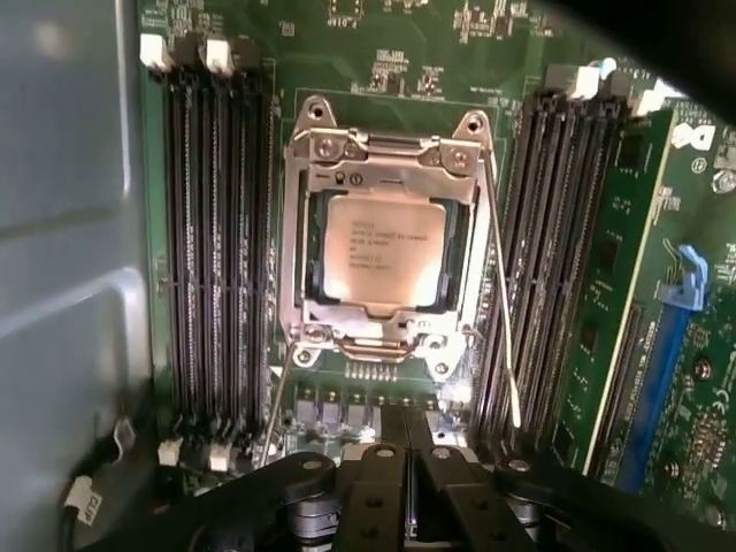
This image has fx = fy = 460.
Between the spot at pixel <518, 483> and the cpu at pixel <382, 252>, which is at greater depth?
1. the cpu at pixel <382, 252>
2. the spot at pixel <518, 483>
1.
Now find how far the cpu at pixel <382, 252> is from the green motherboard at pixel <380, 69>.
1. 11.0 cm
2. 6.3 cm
2.
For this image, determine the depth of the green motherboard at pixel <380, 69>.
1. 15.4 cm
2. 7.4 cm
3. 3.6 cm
1.
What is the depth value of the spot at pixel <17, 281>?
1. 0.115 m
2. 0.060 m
1.
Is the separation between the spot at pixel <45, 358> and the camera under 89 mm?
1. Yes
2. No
2.
